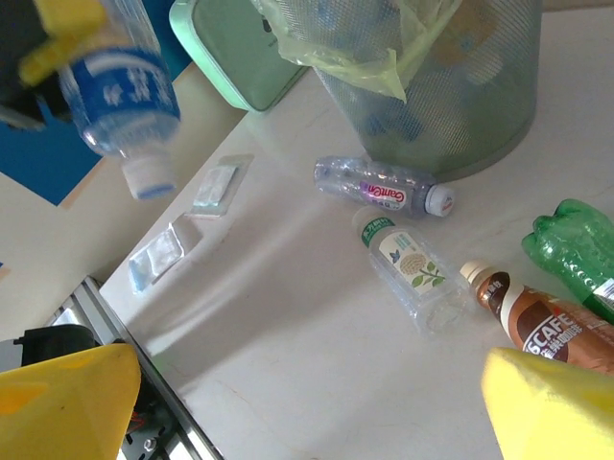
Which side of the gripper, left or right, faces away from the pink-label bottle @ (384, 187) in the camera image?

left

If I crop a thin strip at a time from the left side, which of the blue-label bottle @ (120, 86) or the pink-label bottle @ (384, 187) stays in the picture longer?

the pink-label bottle

